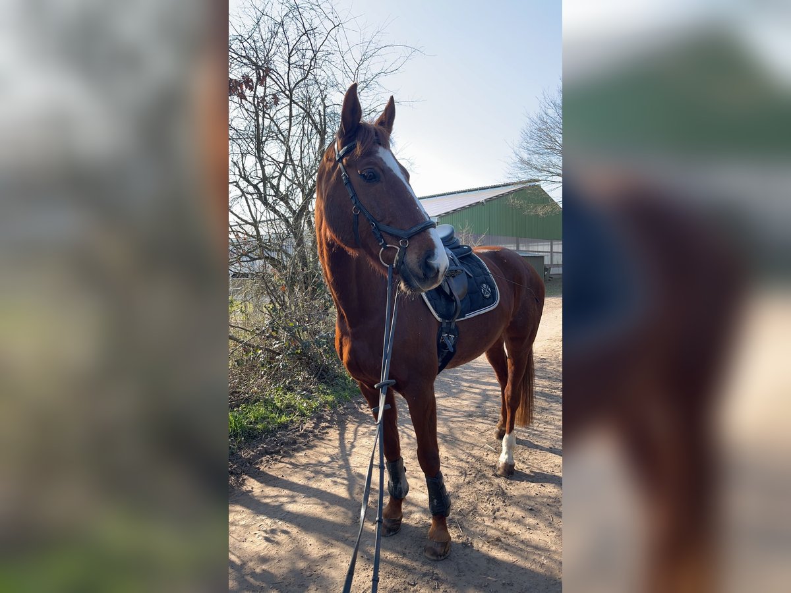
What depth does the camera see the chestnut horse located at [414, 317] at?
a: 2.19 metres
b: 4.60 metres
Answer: a
